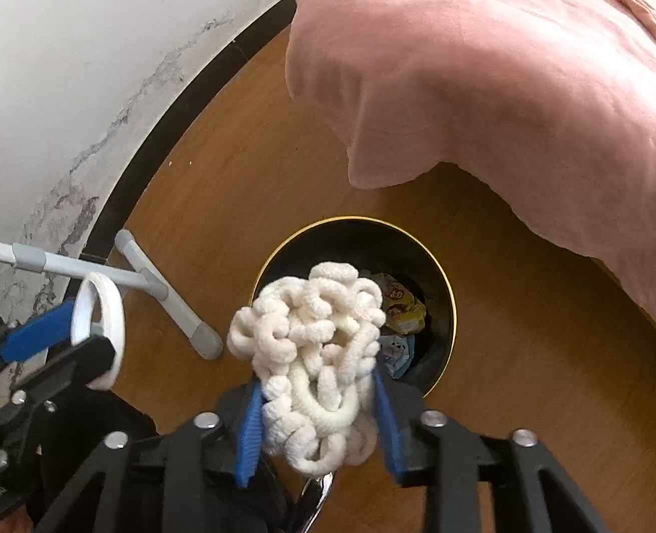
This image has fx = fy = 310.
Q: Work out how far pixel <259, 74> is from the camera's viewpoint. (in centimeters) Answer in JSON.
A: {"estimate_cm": 78.1}
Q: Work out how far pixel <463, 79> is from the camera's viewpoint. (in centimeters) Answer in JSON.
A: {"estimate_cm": 17.9}
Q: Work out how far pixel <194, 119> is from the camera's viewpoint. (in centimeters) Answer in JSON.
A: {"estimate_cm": 81.3}
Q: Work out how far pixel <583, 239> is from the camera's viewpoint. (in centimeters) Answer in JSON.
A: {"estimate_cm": 24.4}
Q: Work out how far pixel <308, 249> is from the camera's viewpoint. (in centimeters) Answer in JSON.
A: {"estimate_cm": 40.2}
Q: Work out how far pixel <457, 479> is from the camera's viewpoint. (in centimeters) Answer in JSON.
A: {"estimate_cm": 5.2}
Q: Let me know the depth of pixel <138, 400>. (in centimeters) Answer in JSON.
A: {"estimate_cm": 67.7}
